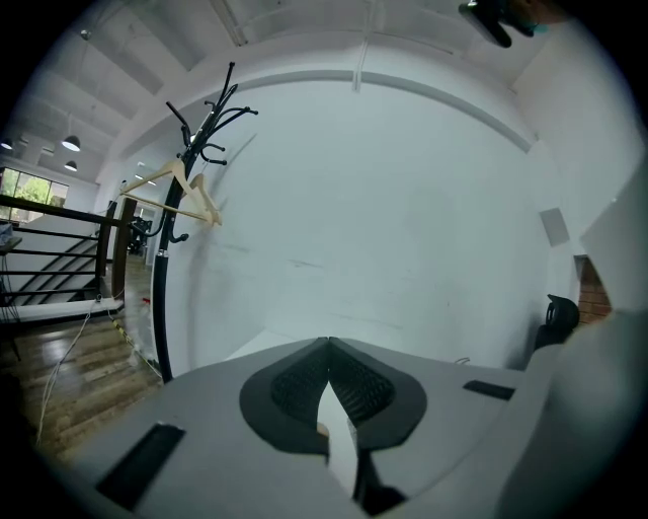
Input: What's the camera depth reading for the plain white wall at (385, 204) (inches)?
Output: The plain white wall at (385, 204) is at a depth of 21.1 inches.
Input: Quick one: the point at (385, 221) nearer the lens than the point at (215, 211)? True or false?
Output: False
Input: How far does the camera sit from the point at (323, 149) (inches)?
Output: The image puts the point at (323, 149) at a depth of 22.6 inches.
Input: Straight-line distance, the point at (327, 159) to the plain white wall at (385, 204) (inches)?
Output: Measured in 3D, the distance from the point at (327, 159) to the plain white wall at (385, 204) is 11.9 inches.
Input: How far does the camera sit from the point at (327, 159) (inches)?
Output: Measured from the camera, the point at (327, 159) is 22.4 inches away.
